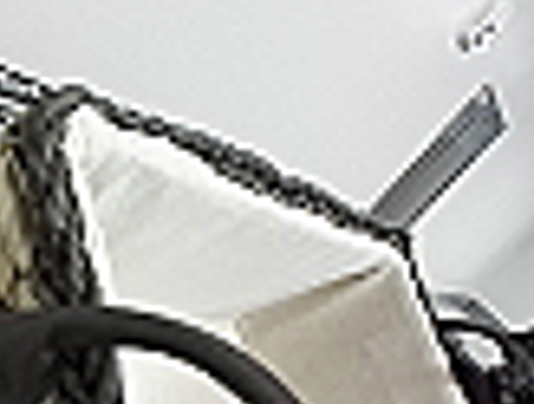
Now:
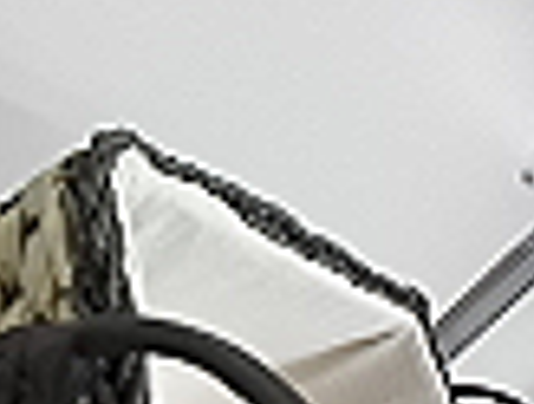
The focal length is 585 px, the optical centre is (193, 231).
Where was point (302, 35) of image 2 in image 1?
out of view
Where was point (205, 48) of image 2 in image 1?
out of view
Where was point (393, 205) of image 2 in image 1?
[335, 64]
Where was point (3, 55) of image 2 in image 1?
out of view
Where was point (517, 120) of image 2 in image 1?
out of view
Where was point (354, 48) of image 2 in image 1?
out of view
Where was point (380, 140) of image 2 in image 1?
out of view
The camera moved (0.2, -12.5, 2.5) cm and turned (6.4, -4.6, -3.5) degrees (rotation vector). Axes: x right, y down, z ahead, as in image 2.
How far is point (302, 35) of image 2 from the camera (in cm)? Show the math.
In image 1: out of view, so can't triangulate
Depth by eye ≈ 70.4 cm
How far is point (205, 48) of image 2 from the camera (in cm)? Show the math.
In image 1: out of view, so can't triangulate
Depth by eye ≈ 64.7 cm
